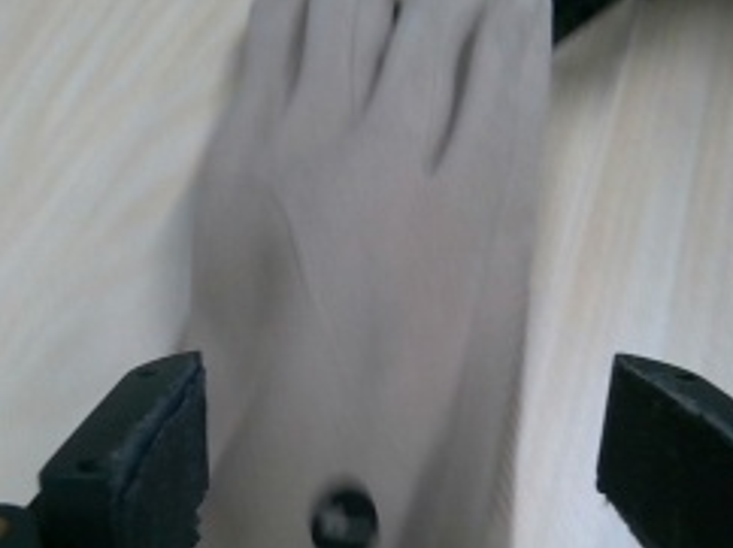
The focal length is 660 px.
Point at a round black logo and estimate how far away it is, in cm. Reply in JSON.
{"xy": [346, 519], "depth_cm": 14.8}
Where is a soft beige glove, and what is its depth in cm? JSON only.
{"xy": [368, 195], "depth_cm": 18.8}
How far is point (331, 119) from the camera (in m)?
0.197
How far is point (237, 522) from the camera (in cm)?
14.5
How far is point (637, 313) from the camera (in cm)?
18.4
